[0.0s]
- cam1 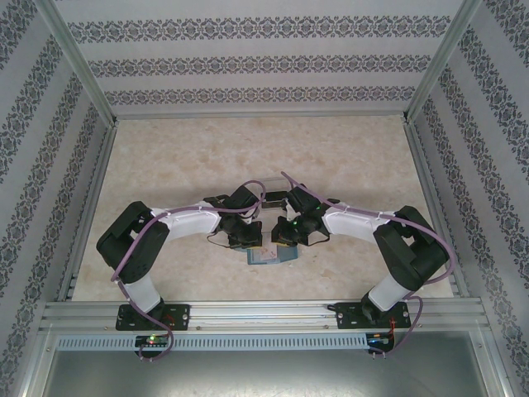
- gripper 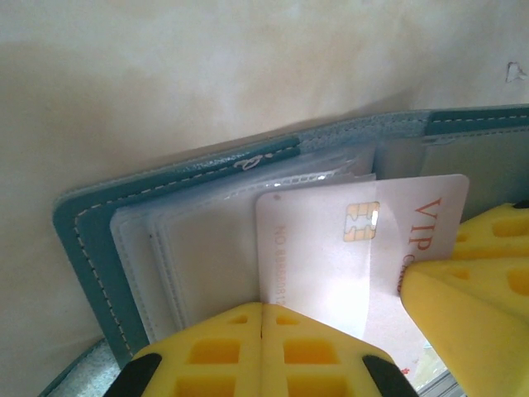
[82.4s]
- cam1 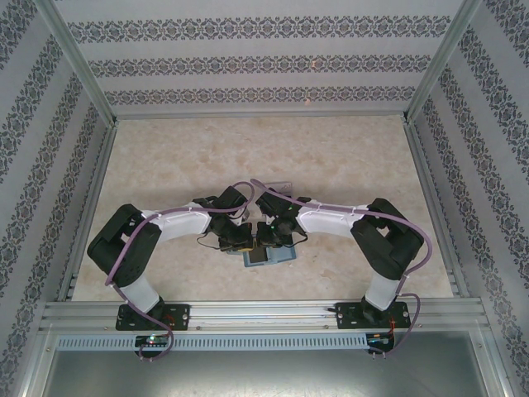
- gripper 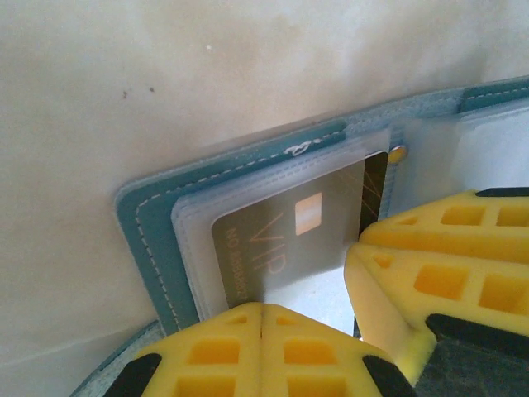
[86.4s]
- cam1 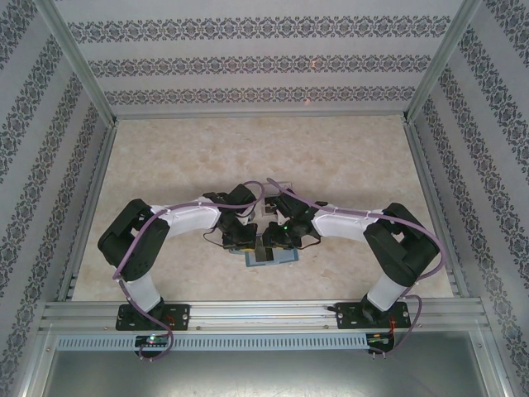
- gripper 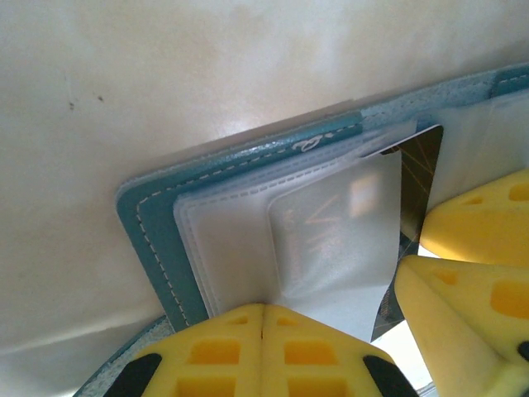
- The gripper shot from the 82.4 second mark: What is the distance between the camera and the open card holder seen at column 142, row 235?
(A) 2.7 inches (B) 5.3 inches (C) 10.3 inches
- A
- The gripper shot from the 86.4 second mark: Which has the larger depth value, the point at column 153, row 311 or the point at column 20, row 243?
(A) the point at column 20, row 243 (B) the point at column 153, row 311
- B
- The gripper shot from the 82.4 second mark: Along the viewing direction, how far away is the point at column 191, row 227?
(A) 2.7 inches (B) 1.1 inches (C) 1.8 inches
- A
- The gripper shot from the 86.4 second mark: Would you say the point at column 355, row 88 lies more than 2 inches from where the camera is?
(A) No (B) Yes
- B
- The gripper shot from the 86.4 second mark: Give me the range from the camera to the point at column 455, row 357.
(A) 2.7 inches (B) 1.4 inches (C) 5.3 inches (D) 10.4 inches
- A
